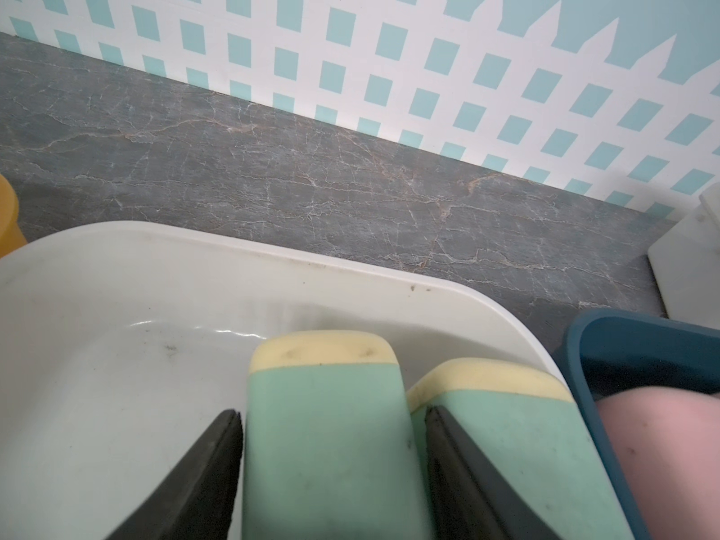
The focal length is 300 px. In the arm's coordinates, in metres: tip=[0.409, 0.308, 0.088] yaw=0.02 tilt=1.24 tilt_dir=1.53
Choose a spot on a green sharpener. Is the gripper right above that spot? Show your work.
Green sharpener: at (324, 463)
Where the gripper would land: (333, 434)
Offset right in the picture ≈ -0.004 m
Offset up in the picture ≈ -0.010 m
Picture right, in the arm's axes = (cos(yaw), sin(yaw)) = (cos(0.02), sin(0.02)) = (1.000, 0.020)
Picture up, in the arm's axes = (-sin(yaw), cos(yaw)) = (-0.020, 1.000)
Move = offset right * picture right + offset up * picture up = -0.004 * (1.000, 0.020) + (-0.010) * (-0.020, 1.000) = (-0.004, -0.010) m
New position = tip + move = (0.409, 0.308) + (-0.004, -0.010) = (0.405, 0.298) m
Distance to move = sqrt((-0.004)^2 + (-0.010)^2) = 0.011 m
Lined up (within 0.02 m)? 0.011 < 0.02, so yes
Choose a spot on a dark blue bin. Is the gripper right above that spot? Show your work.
Dark blue bin: at (635, 336)
Where the gripper would land: (333, 434)
Offset right in the picture ≈ 0.178 m
Offset up in the picture ≈ 0.062 m
Picture right, in the arm's axes = (cos(yaw), sin(yaw)) = (cos(0.02), sin(0.02)) = (1.000, 0.020)
Picture up, in the arm's axes = (-sin(yaw), cos(yaw)) = (-0.020, 1.000)
Move = offset right * picture right + offset up * picture up = 0.178 * (1.000, 0.020) + 0.062 * (-0.020, 1.000) = (0.177, 0.066) m
New position = tip + move = (0.409, 0.308) + (0.177, 0.066) = (0.586, 0.374) m
Distance to move = sqrt(0.177^2 + 0.066^2) = 0.189 m
Lined up (within 0.02 m)? 0.189 >= 0.02, so no
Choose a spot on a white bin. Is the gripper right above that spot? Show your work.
White bin: at (140, 262)
Where the gripper would land: (333, 434)
Offset right in the picture ≈ -0.095 m
Offset up in the picture ≈ 0.074 m
Picture right, in the arm's axes = (cos(yaw), sin(yaw)) = (cos(0.02), sin(0.02)) = (1.000, 0.020)
Picture up, in the arm's axes = (-sin(yaw), cos(yaw)) = (-0.020, 1.000)
Move = offset right * picture right + offset up * picture up = -0.095 * (1.000, 0.020) + 0.074 * (-0.020, 1.000) = (-0.096, 0.072) m
New position = tip + move = (0.409, 0.308) + (-0.096, 0.072) = (0.313, 0.380) m
Distance to move = sqrt((-0.096)^2 + 0.072^2) = 0.120 m
Lined up (within 0.02 m)? 0.120 >= 0.02, so no
